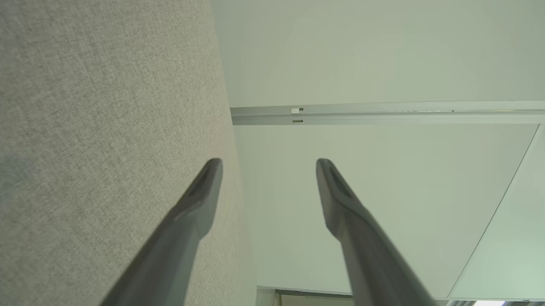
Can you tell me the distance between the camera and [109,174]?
0.15m

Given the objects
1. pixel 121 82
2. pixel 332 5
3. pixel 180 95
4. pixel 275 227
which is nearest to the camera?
pixel 121 82

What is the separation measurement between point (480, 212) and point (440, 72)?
55.8cm

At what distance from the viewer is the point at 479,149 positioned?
2.369 ft

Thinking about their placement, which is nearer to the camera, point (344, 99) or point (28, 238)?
point (28, 238)

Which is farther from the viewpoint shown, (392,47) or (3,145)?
(392,47)

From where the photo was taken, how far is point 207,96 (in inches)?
11.53

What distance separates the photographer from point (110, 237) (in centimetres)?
15.1

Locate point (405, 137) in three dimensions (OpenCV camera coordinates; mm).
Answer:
(408, -48, 735)

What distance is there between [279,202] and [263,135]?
30.0 cm

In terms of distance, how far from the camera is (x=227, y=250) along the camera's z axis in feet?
1.24

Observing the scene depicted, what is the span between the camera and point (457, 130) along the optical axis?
701mm

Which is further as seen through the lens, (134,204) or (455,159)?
(455,159)

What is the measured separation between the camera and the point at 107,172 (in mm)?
147

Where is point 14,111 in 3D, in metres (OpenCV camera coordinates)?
(-0.117, -0.019, 0.096)

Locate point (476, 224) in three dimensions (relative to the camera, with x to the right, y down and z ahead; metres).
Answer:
(0.750, 0.263, 0.869)

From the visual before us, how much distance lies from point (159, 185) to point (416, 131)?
2.459 ft

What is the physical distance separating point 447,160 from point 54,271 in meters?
0.93

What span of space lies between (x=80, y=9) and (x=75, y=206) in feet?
0.37

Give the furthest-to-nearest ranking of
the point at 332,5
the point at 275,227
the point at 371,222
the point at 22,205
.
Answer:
the point at 275,227
the point at 332,5
the point at 22,205
the point at 371,222

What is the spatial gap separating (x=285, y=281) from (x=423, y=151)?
89.9cm

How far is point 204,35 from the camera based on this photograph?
11.13 inches

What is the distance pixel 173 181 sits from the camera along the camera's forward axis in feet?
0.72
